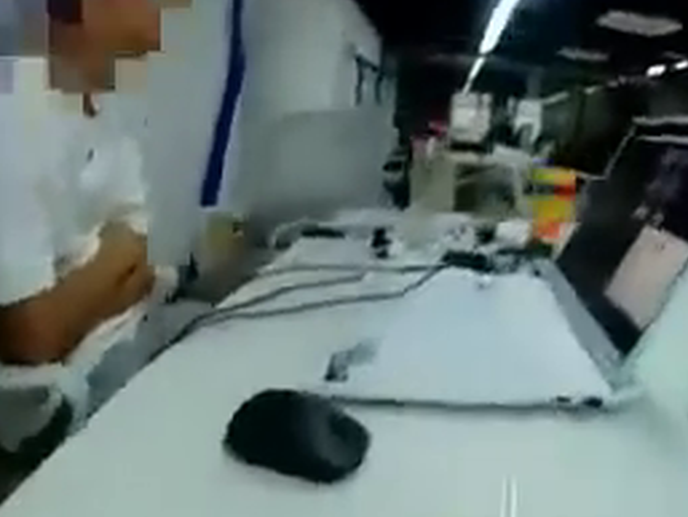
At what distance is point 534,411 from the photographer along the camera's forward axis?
407 mm

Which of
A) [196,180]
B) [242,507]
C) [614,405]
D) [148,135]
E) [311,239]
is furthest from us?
[196,180]

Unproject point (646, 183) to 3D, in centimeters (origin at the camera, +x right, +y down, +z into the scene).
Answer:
(30.6, -8.0, 51.8)

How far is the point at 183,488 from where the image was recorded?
1.033 ft

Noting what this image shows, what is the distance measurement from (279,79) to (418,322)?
12.141 feet

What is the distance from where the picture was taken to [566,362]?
0.457 metres

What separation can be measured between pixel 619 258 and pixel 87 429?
1.614 feet

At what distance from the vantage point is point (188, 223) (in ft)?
10.086

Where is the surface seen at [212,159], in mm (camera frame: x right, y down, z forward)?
(-792, -571, 3259)

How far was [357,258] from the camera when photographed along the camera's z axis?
889 millimetres

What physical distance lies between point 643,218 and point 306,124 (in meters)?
1.685

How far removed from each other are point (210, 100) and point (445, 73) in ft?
11.552

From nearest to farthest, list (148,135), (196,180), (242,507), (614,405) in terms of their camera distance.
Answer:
(242,507)
(614,405)
(148,135)
(196,180)

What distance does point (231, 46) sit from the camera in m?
3.272

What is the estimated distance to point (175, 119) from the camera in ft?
9.324

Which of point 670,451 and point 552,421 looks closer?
point 670,451

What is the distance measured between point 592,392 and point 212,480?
0.930ft

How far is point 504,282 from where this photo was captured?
2.377 feet

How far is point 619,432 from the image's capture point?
1.195ft

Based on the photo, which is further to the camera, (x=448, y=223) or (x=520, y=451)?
(x=448, y=223)

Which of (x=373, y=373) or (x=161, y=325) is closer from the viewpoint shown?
(x=373, y=373)

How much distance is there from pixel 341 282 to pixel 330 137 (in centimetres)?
135.4

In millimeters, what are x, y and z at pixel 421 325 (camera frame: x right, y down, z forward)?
(78, 68, 570)
